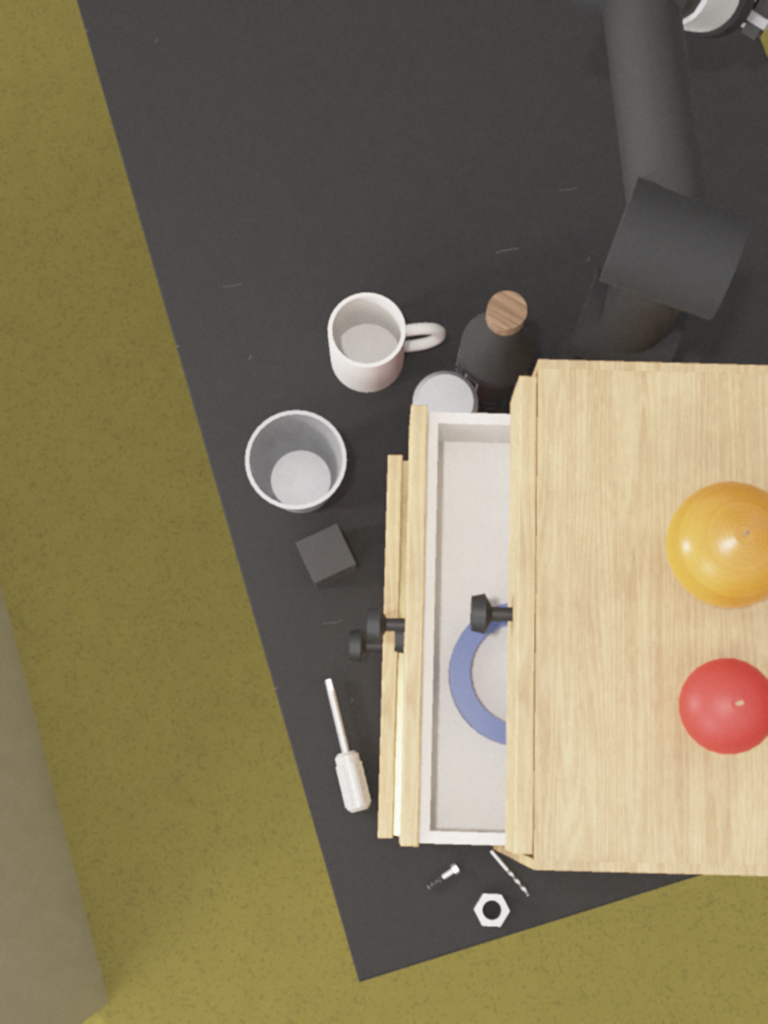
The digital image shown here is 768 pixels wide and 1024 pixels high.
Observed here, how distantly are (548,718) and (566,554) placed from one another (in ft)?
0.351

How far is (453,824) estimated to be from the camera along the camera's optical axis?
1125mm

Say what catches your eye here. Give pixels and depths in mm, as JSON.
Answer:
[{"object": "bottle", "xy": [496, 352], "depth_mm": 1196}, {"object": "cup", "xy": [296, 460], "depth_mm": 1353}]

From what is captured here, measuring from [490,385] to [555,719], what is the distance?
0.360 metres

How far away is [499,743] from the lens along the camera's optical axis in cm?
113.2

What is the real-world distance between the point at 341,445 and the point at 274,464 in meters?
0.102

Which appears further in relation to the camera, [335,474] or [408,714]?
[335,474]

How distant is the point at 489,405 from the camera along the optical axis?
4.286 feet

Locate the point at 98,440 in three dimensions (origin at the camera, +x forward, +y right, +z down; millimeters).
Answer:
(2101, -395, -99)

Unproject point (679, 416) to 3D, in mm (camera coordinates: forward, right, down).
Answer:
(1009, 196, -63)

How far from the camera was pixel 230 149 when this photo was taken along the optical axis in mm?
1411

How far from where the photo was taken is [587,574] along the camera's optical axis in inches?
38.98

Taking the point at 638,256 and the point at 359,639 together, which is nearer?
the point at 638,256

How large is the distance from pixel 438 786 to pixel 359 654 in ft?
0.574

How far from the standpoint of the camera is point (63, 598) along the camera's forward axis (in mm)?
2062

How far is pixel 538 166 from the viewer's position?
4.621 feet

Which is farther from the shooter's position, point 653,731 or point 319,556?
point 319,556

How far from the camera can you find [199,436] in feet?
6.899
